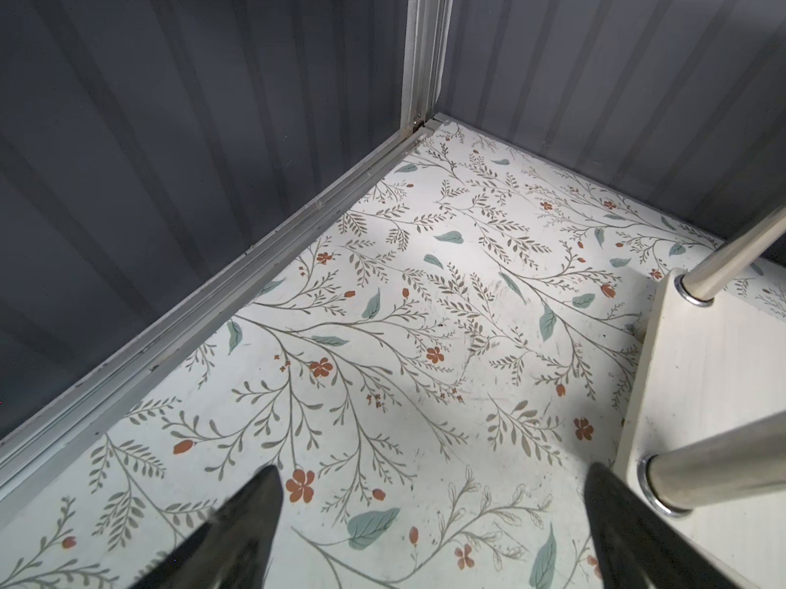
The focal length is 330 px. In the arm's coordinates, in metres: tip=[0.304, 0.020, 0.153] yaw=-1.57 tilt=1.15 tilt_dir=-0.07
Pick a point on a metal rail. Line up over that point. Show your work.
Metal rail: pixel (718, 268)
Where the gripper would land: (397, 536)
Error right in the picture ~ 0.220 m
Error up in the picture ~ 0.143 m
Picture right, in the arm's axes = (cos(yaw), sin(yaw)) = (cos(-1.57), sin(-1.57)) = (0.001, -1.000)
Picture up, in the arm's axes = (-sin(yaw), cos(yaw)) = (1.000, 0.001)
Move = error right * picture right + error up * picture up = 0.220 * (0.001, -1.000) + 0.143 * (1.000, 0.001) = (0.143, -0.220) m
New position = tip + move = (0.304, 0.020) + (0.143, -0.220) = (0.447, -0.200) m
Length of the move = sqrt(0.143**2 + (-0.220)**2) = 0.262 m
Lined up before the move (within 0.02 m)? 0.262 >= 0.02, so no
